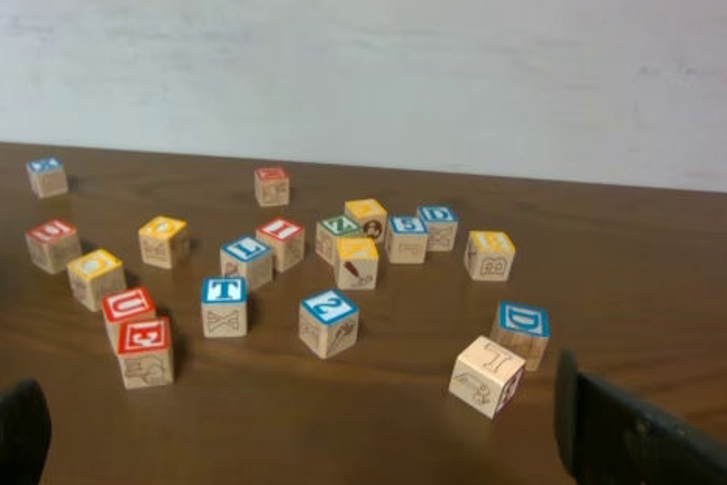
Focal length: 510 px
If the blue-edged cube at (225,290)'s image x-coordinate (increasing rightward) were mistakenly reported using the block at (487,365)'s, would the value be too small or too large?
Too large.
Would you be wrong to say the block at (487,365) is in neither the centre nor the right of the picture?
Yes.
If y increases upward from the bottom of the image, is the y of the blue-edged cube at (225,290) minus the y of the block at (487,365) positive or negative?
Positive.
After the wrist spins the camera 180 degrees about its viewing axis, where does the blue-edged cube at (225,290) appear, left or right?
Right.
